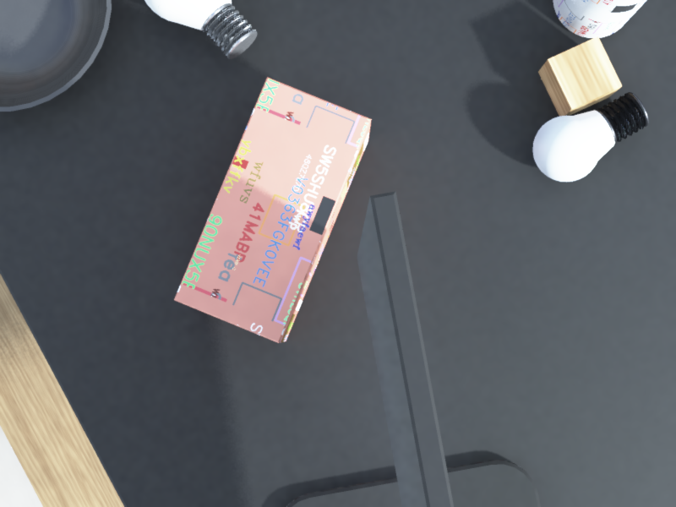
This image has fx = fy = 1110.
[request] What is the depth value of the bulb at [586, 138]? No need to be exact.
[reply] I'd say 692 millimeters.
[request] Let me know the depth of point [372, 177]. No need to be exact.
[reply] The depth is 732 millimeters.
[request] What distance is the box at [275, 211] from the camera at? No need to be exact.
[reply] About 652 millimeters from the camera.
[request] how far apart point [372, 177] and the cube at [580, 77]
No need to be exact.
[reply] My estimate is 147 millimeters.
